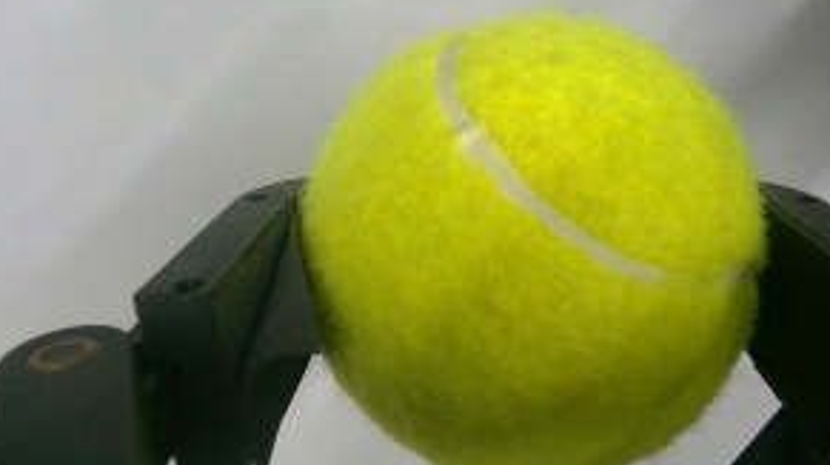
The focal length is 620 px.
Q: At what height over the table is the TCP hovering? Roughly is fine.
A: Approx. 83 millimetres
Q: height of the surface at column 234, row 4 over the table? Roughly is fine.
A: Approx. 0 millimetres
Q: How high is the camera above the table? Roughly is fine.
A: Approx. 187 millimetres
